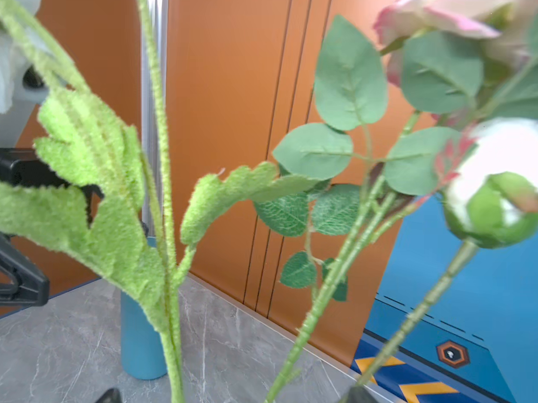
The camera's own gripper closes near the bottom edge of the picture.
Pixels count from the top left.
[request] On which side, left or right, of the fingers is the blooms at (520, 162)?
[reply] Right, that's it.
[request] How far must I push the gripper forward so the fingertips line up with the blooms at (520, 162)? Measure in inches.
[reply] It's 2.7in.
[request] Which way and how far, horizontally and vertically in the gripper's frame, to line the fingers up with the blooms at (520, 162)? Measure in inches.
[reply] Move 5.2in right and 2.2in up.
